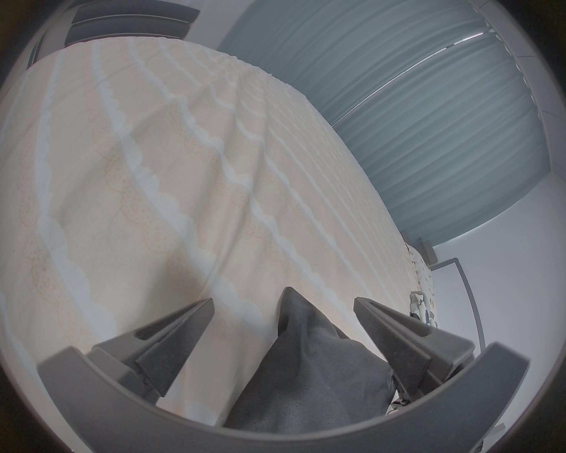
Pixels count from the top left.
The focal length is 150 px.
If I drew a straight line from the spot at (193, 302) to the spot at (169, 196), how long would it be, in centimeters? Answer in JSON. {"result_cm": 7.4}
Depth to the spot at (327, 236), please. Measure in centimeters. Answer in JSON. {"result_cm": 22.3}
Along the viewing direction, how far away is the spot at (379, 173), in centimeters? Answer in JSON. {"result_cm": 122.8}
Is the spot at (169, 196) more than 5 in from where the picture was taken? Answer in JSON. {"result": false}
